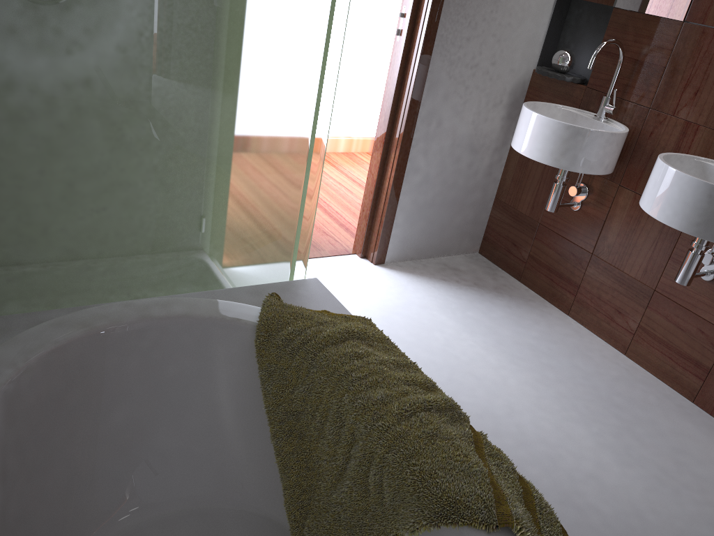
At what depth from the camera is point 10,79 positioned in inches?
45.3

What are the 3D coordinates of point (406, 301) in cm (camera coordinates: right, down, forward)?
(21, 15, 266)

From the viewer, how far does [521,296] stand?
291 cm

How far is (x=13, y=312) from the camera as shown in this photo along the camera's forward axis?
1.36 m

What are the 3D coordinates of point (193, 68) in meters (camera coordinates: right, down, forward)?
(-0.35, -0.42, 1.31)

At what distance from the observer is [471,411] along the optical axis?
2073 millimetres

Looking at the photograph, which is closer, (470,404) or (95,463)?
(95,463)

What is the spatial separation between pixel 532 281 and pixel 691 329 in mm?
782

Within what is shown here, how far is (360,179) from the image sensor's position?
156 inches

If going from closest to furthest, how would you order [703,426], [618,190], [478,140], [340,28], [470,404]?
[340,28]
[470,404]
[703,426]
[618,190]
[478,140]

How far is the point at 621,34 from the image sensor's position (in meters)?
2.46

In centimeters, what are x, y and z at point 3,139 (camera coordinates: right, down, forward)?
(-68, -25, 119)

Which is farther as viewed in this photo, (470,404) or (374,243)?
(374,243)

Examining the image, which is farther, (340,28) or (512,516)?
(340,28)

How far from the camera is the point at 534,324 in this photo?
106 inches

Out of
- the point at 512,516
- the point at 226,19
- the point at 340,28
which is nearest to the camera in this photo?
the point at 512,516

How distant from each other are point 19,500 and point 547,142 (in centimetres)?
200

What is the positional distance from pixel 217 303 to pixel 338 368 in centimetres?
36

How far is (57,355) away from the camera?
4.07ft

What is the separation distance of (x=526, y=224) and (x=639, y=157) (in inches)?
25.6

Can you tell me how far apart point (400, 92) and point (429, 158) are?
331 millimetres

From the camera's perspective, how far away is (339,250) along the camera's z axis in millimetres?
2984

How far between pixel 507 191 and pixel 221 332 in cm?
201
